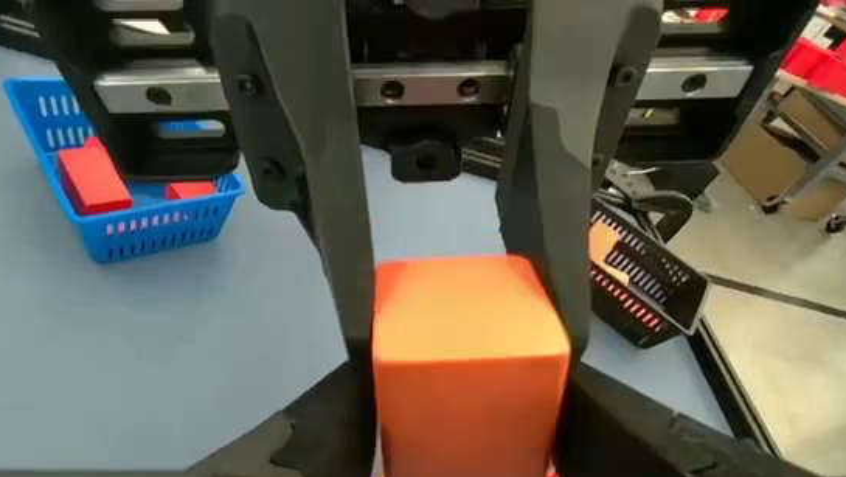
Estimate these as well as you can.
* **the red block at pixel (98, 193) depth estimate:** 33.5cm
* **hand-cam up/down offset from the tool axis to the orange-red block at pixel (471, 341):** up by 1.9cm
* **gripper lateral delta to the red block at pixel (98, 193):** left by 21.9cm
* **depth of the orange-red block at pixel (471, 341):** 8.0cm
